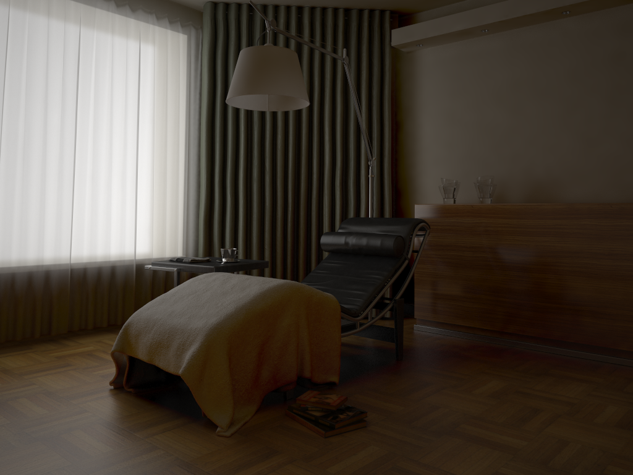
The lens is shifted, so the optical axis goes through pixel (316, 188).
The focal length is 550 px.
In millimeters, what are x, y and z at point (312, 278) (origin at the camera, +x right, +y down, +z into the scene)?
(-24, 549, 3322)

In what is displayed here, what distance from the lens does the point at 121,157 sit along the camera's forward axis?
384cm

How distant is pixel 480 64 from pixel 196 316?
2921mm

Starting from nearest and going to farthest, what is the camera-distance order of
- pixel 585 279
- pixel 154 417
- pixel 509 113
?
pixel 154 417, pixel 585 279, pixel 509 113

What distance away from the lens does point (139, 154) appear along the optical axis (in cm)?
397

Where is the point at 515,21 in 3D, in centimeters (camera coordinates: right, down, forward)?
(138, -116, 379)

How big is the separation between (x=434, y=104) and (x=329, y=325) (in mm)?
2360

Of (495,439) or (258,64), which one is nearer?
(495,439)

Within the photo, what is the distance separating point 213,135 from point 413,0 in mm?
1878

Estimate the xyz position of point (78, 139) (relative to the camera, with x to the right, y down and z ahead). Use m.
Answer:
(-1.58, -0.32, 3.63)

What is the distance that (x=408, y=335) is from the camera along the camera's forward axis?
146 inches

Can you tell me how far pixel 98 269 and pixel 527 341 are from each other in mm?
2836

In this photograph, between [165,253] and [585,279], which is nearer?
[585,279]

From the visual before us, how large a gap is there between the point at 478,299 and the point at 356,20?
2.34 metres

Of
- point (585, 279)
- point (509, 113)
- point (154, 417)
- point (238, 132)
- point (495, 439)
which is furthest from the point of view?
point (238, 132)

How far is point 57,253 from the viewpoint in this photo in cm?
346

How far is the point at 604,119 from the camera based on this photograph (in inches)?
139

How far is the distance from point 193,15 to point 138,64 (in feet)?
2.48

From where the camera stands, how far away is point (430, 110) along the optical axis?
14.4ft

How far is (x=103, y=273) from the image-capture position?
12.2 ft

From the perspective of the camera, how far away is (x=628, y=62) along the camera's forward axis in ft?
11.3

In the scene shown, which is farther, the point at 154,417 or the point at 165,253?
the point at 165,253

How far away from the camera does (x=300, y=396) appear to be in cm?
221
